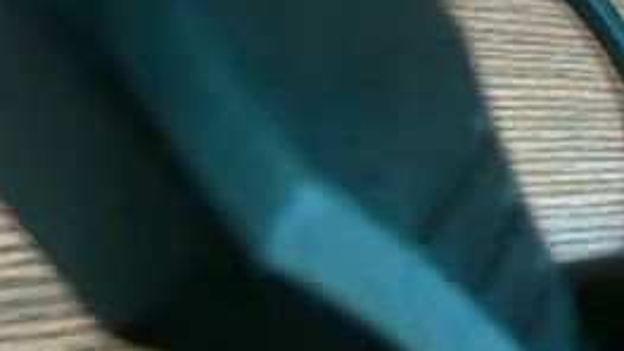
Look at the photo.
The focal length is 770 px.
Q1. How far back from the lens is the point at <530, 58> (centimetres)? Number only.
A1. 15.2

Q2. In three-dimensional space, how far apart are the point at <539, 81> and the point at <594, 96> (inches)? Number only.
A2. 0.5

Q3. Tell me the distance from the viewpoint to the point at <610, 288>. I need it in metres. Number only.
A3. 0.062

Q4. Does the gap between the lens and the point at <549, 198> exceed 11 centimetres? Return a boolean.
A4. true

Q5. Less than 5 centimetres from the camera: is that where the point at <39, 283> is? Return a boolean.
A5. false

